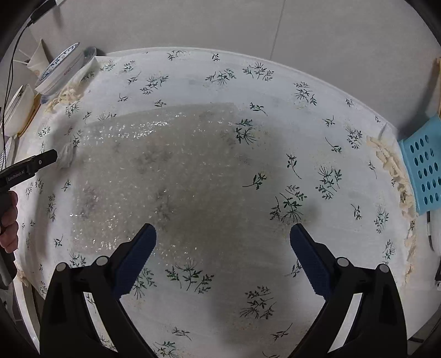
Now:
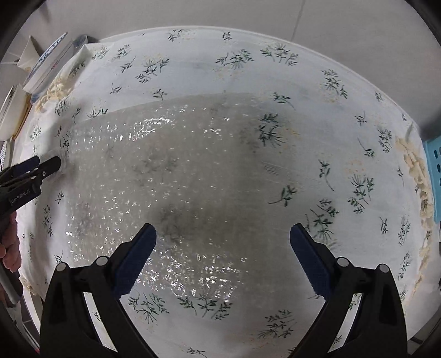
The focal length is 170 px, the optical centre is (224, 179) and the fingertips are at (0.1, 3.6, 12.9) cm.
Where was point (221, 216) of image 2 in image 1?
[204, 196]
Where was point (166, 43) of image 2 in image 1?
[166, 62]
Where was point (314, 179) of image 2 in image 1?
[283, 168]
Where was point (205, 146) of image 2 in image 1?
[194, 142]
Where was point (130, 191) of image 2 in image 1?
[132, 177]
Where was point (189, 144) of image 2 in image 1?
[181, 141]
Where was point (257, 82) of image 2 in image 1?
[237, 95]
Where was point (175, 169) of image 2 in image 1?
[169, 160]
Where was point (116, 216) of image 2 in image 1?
[119, 197]
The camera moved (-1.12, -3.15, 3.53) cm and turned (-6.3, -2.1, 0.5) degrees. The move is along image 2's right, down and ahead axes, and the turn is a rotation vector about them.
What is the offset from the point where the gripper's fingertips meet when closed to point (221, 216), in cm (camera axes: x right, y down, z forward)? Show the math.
Match in image 1: (204, 196)
Lens distortion: small
Without the rotation = (204, 196) rotated by (6.3, 2.1, -0.5) degrees = (210, 177)
Parallax in y = 177 - 216 = -39 px
Pixels from centre = 177 - 179 = -2 px
Depth = (focal length * move down - pixels from centre * move ahead) / parallax = (170 * (-3.15) - (-2) * 3.53) / (-39) = (-535.5 - (-7.06)) / (-39) = -528.44 / (-39) = 13.5 cm
Right of the camera = (x - centre x) * depth / focal length = (221 - 224) * 13.5 / 170 = -0.2 cm
Down from the camera = (y - centre y) * depth / focal length = (216 - 179) * 13.5 / 170 = 2.9 cm
From the fingertips = (right, down, depth) - fingertips = (-0.2, 2.9, 13.5) - (0.1, 3.6, 12.9) = (-0.3, -0.7, 0.6) cm
Would the fingertips close on that exact spot? maybe
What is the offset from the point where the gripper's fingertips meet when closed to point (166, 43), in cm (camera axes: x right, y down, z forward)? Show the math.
Match in image 1: (166, 62)
Lens distortion: too large to triangulate
Estimated depth ~ 17.3 cm
Right of the camera ~ -8.3 cm
Down from the camera ~ -19.4 cm
From the fingertips = (right, down, depth) - fingertips = (-8.3, -19.4, 17.3) - (0.1, 3.6, 12.9) = (-8.4, -23.0, 4.4) cm
Would the fingertips close on that exact spot? no
